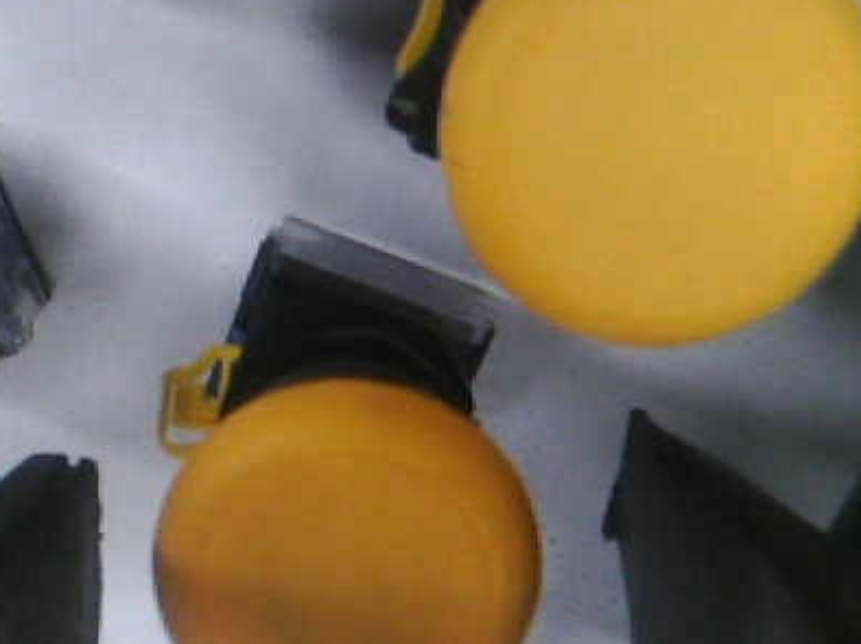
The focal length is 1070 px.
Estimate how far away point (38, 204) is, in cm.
17.2
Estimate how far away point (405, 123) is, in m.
0.129
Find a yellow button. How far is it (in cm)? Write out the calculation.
Position in the image: (346, 546)
Edge pixels: (156, 559), (538, 559)
Apparent size = 538 - 156 = 382 px
Physical size ≈ 3.8 cm
Distance = focal length × physical size / apparent size = 1070 × 3.8 / 382 = 10.6 cm
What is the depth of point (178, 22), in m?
0.164
